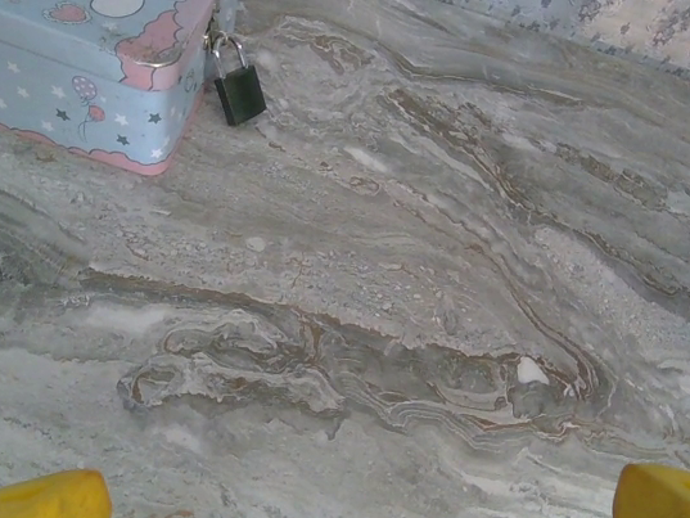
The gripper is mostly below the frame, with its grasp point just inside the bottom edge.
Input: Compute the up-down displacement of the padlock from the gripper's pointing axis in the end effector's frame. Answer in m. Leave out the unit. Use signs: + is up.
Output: 0.060
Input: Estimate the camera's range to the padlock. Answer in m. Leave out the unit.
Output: 0.316
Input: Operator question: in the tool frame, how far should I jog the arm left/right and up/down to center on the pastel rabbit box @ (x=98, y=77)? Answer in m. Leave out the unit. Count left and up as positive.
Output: [0.122, 0.068]
